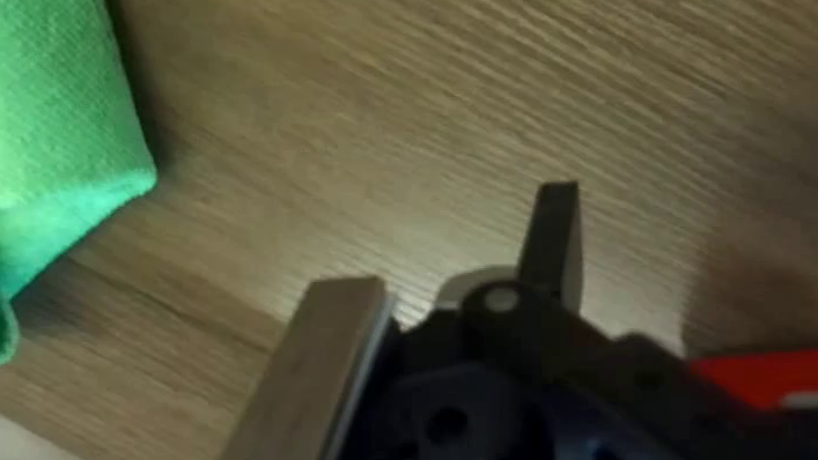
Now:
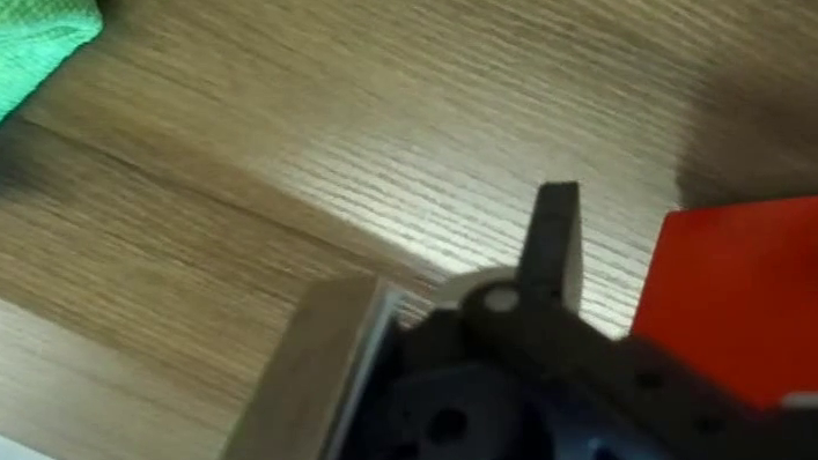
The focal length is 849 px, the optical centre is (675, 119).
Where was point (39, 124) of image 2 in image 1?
[85, 265]
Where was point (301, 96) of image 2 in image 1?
[334, 248]
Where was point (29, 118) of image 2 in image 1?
[77, 259]
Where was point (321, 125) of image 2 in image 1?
hidden
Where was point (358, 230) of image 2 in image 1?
hidden
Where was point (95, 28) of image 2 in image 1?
[150, 183]
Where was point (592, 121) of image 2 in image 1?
[605, 281]
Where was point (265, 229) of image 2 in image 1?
hidden
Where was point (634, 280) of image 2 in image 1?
hidden
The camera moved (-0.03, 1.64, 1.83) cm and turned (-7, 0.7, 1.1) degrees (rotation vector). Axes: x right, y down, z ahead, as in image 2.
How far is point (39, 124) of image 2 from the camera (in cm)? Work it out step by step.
In image 1: (85, 265)
Lens distortion: small
Corrected for the turn = (85, 265) rotated by (7, -0.7, -1.1) degrees = (80, 172)
Shift in y = 172 − 124 = 48 px
Pixels from centre = 172 − 119 = 53 px
Depth = (focal length × move down − pixels from centre × move ahead) ÷ shift = (849 × 1.64 − 53 × 1.83) ÷ 48 = (1392.36 − 96.99) ÷ 48 = 1295.37 ÷ 48 = 27.0 cm
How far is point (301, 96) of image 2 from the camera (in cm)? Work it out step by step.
In image 1: (334, 248)
Lens distortion: small
Corrected for the turn = (334, 248) rotated by (7, -0.7, -1.1) degrees = (327, 150)
Shift in y = 150 − 96 = 54 px
Pixels from centre = 150 − 119 = 31 px
Depth = (focal length × move down − pixels from centre × move ahead) ÷ shift = (849 × 1.64 − 31 × 1.83) ÷ 54 = (1392.36 − 56.73) ÷ 54 = 1335.63 ÷ 54 = 24.7 cm
